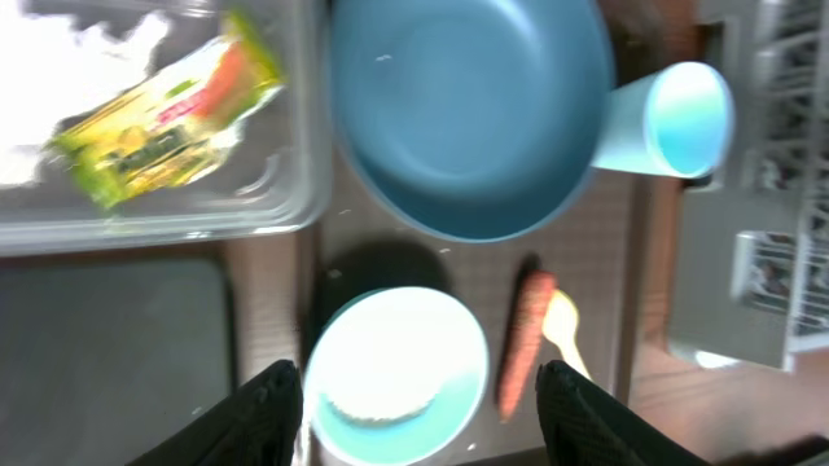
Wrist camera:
Question: Gripper stays still; the dark blue plate near x=473, y=78 moves. Left or right in the image to align?
Answer: Left.

Question: Relative to the pale yellow spoon near x=562, y=311, how far left/right, up/down and forward/back is the dark blue plate near x=473, y=78, using the camera's directions? Measure in centimeters.
Answer: Left by 8.1 centimeters, up by 18.1 centimeters, back by 4.3 centimeters.

